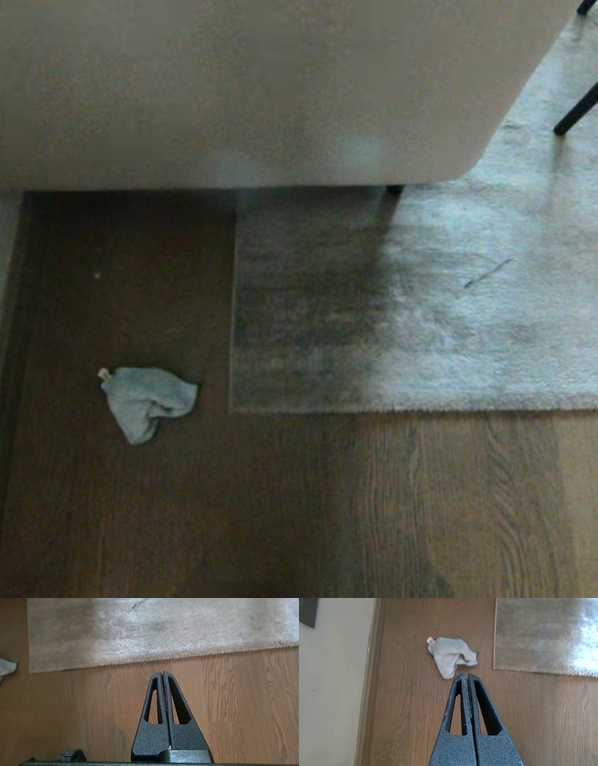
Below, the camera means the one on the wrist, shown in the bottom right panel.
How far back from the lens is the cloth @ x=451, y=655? Maybe 60.4cm.
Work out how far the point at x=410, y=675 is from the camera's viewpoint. The camera is 64.8cm from the point at x=410, y=675.
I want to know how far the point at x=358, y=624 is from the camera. Around 51.2cm.
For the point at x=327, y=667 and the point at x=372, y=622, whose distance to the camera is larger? The more distant is the point at x=372, y=622.
